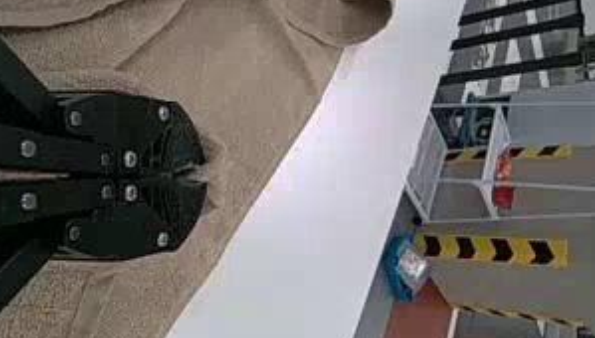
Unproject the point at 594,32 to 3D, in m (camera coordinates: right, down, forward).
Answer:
(6.849, -3.170, 9.204)

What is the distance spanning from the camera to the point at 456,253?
7.327 ft

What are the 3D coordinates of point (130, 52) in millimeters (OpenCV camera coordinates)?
(-98, -69, 271)

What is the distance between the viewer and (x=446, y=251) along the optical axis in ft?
7.442

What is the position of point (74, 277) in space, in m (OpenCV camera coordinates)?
(-0.119, 0.059, 0.248)

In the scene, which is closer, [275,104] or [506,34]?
[275,104]

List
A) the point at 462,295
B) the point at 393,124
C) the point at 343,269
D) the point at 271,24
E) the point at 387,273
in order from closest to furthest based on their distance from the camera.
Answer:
the point at 271,24 → the point at 343,269 → the point at 393,124 → the point at 387,273 → the point at 462,295

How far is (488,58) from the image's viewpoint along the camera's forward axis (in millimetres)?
3660

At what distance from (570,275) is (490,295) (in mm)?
558

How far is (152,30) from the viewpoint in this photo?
0.280 meters

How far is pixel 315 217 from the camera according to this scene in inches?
16.68

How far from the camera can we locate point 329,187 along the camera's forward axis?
1.454ft

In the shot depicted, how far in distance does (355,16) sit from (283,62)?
126 millimetres

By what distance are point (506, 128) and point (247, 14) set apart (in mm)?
2269

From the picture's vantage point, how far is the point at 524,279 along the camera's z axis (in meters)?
2.150

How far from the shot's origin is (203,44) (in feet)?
1.057

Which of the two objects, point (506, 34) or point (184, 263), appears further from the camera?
point (506, 34)

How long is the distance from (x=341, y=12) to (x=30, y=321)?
0.369m

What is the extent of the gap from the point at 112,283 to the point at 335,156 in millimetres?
251

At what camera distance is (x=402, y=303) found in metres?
2.330

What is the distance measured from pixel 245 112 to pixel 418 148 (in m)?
2.107

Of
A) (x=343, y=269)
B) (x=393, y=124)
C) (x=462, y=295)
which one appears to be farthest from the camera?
(x=462, y=295)

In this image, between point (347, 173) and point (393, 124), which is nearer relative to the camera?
point (347, 173)
